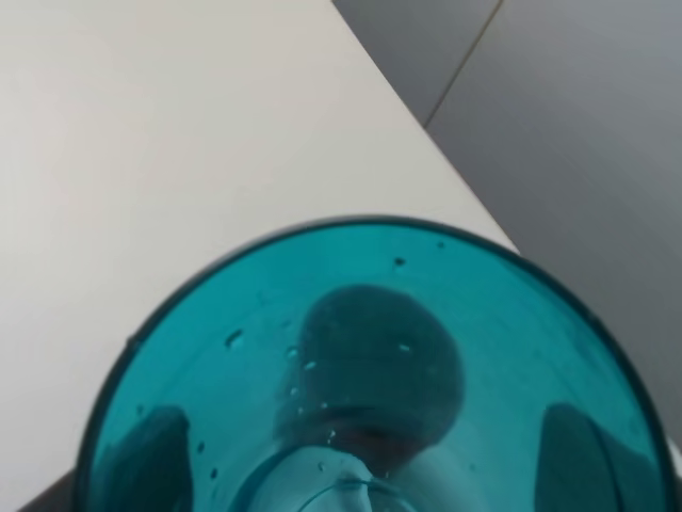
- Between the surface at (x=290, y=67) and the surface at (x=664, y=86), how far is it?
- 28.7 centimetres.
- The surface at (x=290, y=67) is how far from the camera?
- 50.5 centimetres.
- The surface at (x=411, y=86) from the surface at (x=259, y=222), distance?
- 37.7 centimetres.
- What's the depth to the surface at (x=411, y=86)?
- 72.3 centimetres.
- I'd like the distance from the camera to the surface at (x=221, y=77).
- 47.1 centimetres.
- What distance separates the surface at (x=132, y=252) from the camera?
- 36.6 centimetres.
- From where the camera sits, does the surface at (x=618, y=182) lie nearer than the surface at (x=259, y=222)?
- No.
